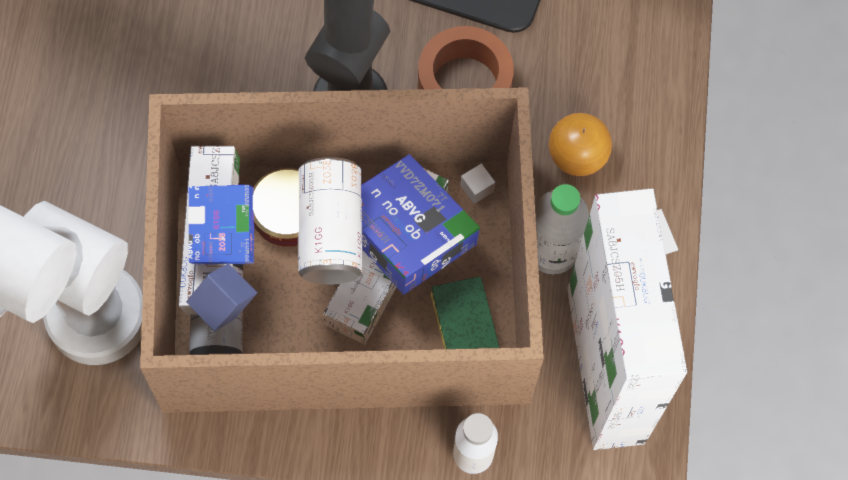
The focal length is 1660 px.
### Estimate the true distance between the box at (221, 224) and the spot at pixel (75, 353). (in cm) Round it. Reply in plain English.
Close to 22 centimetres.

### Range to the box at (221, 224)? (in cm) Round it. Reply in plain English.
Roughly 174 centimetres from the viewpoint.

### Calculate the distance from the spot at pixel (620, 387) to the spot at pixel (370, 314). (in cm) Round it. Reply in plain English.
About 34 centimetres.

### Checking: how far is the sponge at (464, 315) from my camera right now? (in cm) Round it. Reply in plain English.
It's 182 centimetres away.

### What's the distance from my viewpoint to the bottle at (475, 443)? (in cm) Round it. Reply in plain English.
Estimated at 169 centimetres.

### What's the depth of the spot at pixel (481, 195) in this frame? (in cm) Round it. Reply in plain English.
It's 188 centimetres away.

